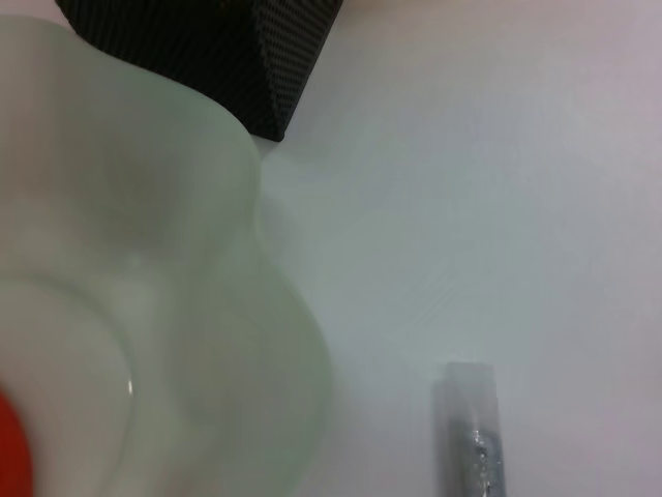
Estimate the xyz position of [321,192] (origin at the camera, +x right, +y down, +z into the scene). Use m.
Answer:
(-0.001, -0.021, 0.224)

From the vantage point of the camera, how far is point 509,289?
210mm

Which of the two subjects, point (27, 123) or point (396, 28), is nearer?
point (27, 123)

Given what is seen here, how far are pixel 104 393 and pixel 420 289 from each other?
0.354 feet

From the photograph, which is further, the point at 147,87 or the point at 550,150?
the point at 550,150

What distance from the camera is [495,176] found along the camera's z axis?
222 mm

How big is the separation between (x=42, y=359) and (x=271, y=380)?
0.086m

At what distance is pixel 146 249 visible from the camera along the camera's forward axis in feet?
0.691

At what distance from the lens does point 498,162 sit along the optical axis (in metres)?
0.224

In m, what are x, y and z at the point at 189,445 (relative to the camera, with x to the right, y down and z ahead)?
(-0.041, 0.060, 0.196)

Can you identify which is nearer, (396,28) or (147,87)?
(147,87)

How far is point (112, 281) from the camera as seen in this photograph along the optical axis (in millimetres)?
214

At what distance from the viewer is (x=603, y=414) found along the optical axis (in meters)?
0.196

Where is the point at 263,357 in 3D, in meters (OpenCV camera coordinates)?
(-0.017, 0.029, 0.174)

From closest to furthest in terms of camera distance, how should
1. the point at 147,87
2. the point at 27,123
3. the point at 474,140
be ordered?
the point at 147,87 < the point at 27,123 < the point at 474,140

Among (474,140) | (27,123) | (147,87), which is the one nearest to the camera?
(147,87)

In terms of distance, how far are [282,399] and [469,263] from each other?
0.274 feet

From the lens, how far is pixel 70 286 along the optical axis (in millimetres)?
214

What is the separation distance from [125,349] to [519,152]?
0.151 meters

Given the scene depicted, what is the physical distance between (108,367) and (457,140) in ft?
0.469

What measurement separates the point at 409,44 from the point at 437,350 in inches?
4.59

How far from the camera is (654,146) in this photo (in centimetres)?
22.2

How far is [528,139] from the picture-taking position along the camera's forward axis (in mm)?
226
